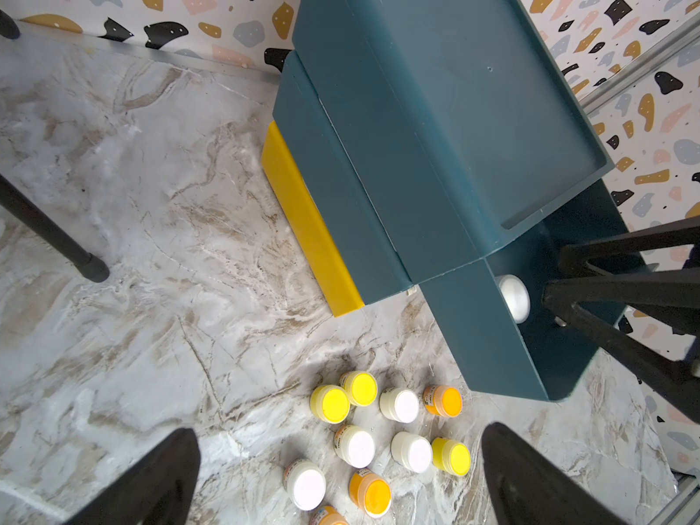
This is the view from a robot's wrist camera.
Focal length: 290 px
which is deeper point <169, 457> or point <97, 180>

point <97, 180>

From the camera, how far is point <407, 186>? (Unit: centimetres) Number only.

18.9

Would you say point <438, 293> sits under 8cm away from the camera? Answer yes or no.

No

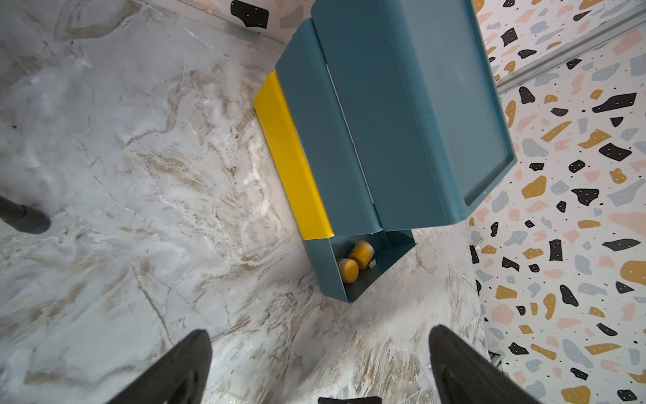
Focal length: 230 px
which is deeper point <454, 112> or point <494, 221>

point <494, 221>

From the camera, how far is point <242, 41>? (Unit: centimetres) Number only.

33.4

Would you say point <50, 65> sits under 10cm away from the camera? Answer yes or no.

No

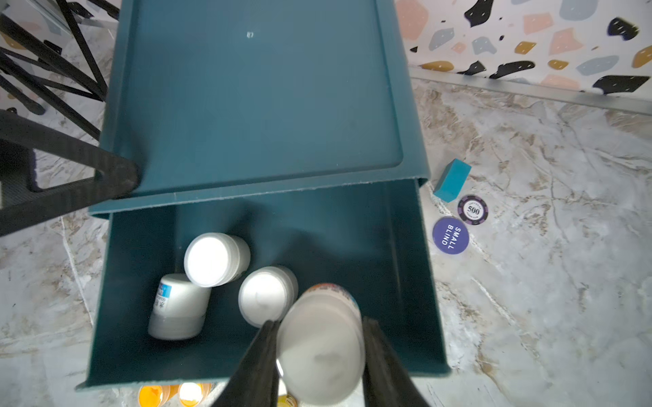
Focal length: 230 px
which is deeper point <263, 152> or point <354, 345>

point <263, 152>

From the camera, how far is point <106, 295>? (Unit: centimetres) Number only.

12.9

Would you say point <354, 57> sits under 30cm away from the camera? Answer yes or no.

Yes

